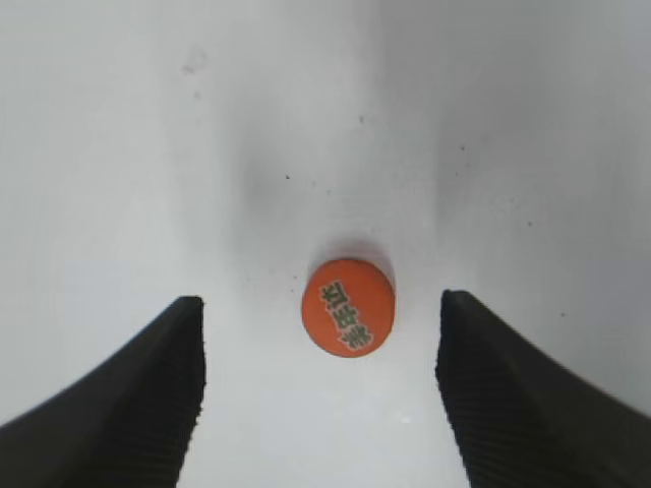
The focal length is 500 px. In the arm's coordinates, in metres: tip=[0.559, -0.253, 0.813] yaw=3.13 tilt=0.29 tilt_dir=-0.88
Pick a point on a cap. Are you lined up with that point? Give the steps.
Cap: at (348, 306)
Spot straight below the gripper: (332, 307)
Error right in the picture ≈ 0.005 m
Error up in the picture ≈ 0.001 m
Picture right, in the arm's axes = (cos(yaw), sin(yaw)) = (cos(3.13), sin(3.13)) = (-1.000, 0.012)
Picture up, in the arm's axes = (-sin(yaw), cos(yaw)) = (-0.012, -1.000)
Move = error right × picture right + error up × picture up = 0.005 × (-1.000, 0.012) + 0.001 × (-0.012, -1.000) = (-0.005, -0.001) m
New position = tip + move = (0.559, -0.253) + (-0.005, -0.001) = (0.554, -0.254) m
Distance to move = √((-0.005)² + (-0.001)²) = 0.005 m
Lined up (within 0.02 m)? 0.005 < 0.02, so yes
